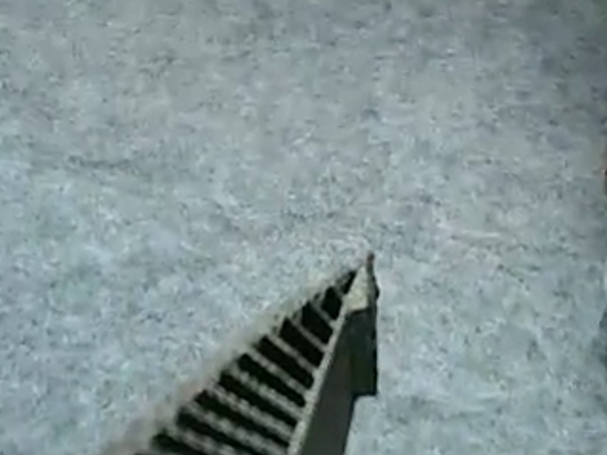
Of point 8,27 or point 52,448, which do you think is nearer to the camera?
point 52,448

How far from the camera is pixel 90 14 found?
323 millimetres

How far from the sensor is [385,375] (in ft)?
0.802

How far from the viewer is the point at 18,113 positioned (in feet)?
0.979

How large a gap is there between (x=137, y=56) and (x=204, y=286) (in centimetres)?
9.7

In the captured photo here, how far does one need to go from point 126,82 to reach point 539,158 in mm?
144

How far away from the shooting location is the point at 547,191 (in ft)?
0.907

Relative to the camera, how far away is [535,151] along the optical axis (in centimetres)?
28.5

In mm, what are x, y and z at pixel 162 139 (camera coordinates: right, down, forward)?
(-46, -29, 291)

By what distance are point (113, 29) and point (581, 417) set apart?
0.685 ft

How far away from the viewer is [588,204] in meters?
0.273

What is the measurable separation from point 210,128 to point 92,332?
3.06 inches

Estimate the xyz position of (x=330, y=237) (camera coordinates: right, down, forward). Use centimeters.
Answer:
(0.8, 0.3, 26.9)

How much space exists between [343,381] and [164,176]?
0.180 m

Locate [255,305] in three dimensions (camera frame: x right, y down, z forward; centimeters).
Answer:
(-1.3, 2.3, 25.7)

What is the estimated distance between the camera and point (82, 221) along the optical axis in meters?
0.275

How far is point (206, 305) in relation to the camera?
0.258m

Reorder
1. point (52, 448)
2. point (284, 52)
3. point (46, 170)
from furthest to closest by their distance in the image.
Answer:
point (284, 52) > point (46, 170) > point (52, 448)

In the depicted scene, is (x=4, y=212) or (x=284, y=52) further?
(x=284, y=52)

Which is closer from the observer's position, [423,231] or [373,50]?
[423,231]

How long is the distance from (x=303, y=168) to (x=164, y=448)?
193 millimetres

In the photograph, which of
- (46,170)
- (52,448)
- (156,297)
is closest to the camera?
(52,448)

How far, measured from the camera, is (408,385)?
24.3 cm
